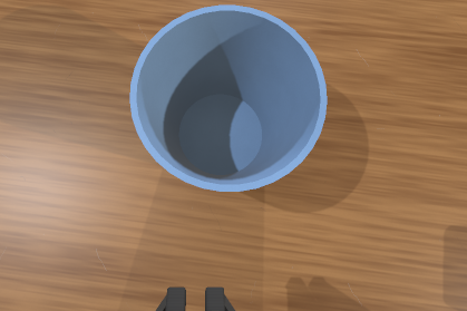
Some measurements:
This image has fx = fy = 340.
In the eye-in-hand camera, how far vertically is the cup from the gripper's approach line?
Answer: 1.4 cm up.
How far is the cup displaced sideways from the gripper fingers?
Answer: 2.2 cm to the right.
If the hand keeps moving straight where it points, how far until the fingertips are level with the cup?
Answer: Around 14.1 cm.
